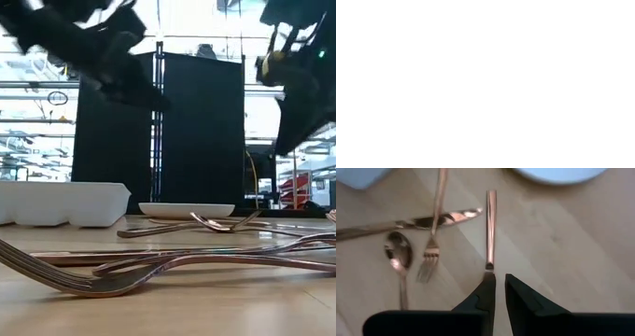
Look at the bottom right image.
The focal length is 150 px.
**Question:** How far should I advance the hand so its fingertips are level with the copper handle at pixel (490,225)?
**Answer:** Around 11.9 cm.

